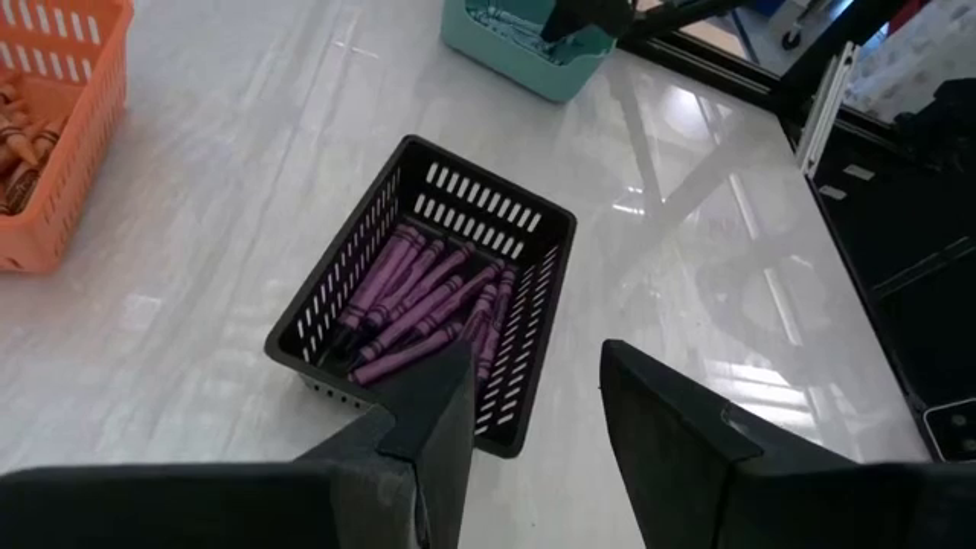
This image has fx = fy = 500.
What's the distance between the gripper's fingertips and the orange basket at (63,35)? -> 327 millimetres.
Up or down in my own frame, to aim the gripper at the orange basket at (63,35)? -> Up.
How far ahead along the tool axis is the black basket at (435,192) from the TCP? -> 213 millimetres.
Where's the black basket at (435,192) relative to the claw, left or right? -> Left.
